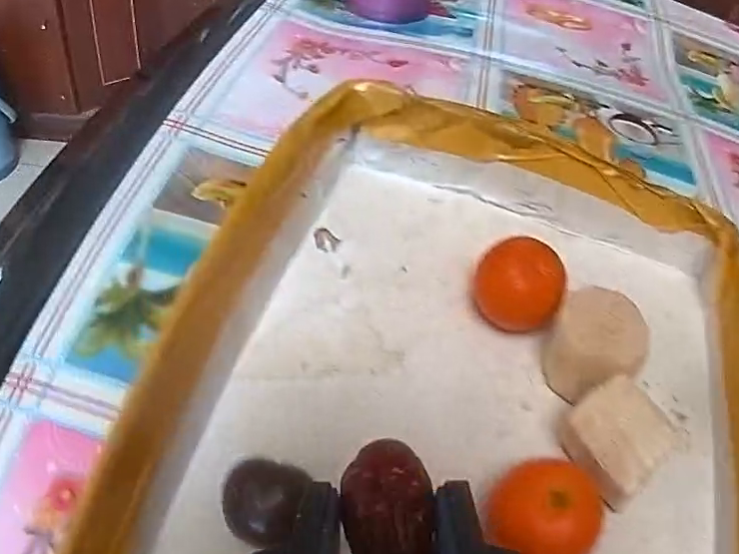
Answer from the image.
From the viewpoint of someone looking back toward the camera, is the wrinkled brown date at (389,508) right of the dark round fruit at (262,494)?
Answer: no
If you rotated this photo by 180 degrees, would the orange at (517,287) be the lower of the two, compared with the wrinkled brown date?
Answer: yes
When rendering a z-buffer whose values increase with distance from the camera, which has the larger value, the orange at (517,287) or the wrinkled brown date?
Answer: the orange
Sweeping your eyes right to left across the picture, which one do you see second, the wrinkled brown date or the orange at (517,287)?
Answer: the wrinkled brown date
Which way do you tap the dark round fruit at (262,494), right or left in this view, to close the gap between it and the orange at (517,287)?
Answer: right
